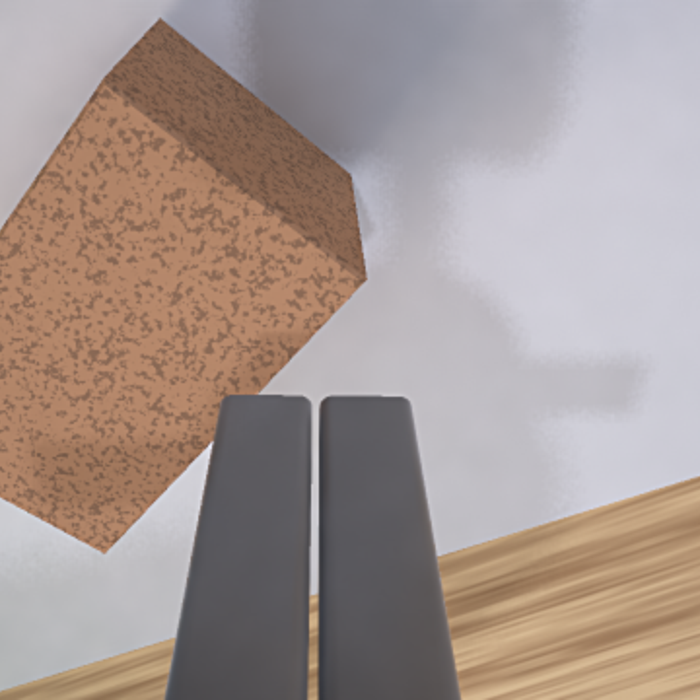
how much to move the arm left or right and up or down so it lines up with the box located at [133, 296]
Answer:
34 mm to the left, 6 mm up
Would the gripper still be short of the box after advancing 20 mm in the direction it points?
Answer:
yes
